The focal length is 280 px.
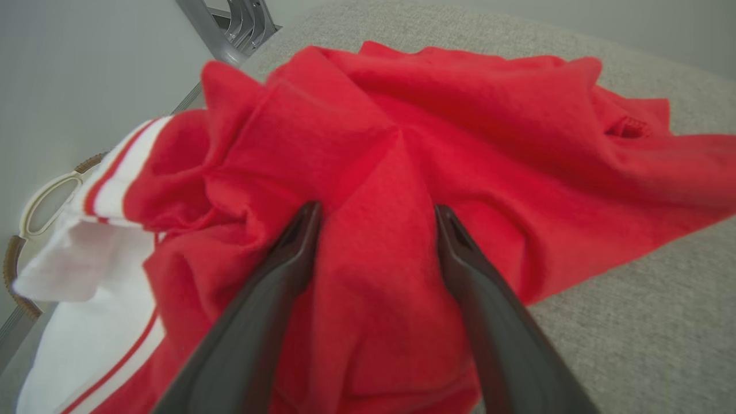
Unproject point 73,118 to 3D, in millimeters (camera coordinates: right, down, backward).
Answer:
(-383, -106, -346)

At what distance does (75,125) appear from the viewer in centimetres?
35.0

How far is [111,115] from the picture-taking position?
386mm

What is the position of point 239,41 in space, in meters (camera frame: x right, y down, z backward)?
(-0.236, -0.293, -0.508)

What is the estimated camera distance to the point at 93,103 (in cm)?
35.9

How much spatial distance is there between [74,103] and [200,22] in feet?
0.735

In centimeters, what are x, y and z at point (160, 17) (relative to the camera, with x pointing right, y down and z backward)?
(-30.1, -26.5, -39.0)

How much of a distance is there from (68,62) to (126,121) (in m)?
0.103

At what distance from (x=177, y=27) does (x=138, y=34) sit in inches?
2.41

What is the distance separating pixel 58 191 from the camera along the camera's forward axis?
35.9cm

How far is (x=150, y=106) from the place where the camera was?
431mm

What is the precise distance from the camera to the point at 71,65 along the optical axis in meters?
0.321

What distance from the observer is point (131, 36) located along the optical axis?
36.8 cm

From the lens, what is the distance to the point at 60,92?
0.321m

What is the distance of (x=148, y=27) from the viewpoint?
38.1 centimetres

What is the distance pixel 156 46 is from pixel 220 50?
11.5 cm
